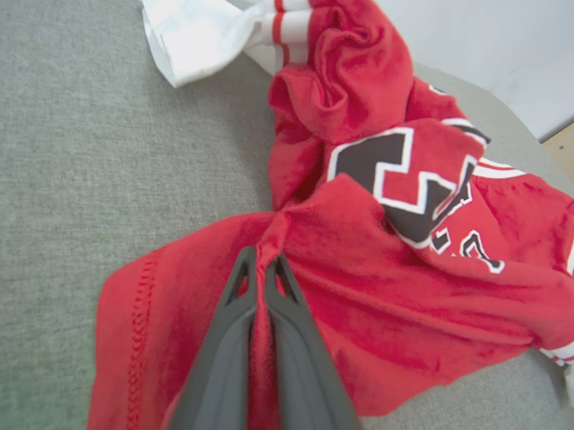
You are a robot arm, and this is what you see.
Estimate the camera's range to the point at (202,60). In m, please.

around 0.124 m

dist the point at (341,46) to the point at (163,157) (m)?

around 0.080 m

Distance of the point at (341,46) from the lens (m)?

around 0.110 m

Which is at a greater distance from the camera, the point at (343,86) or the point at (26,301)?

the point at (343,86)

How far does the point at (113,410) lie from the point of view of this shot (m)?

around 0.081 m

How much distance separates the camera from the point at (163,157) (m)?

around 0.128 m

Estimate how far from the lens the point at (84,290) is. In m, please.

around 0.092 m

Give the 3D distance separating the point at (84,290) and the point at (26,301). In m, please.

around 0.016 m

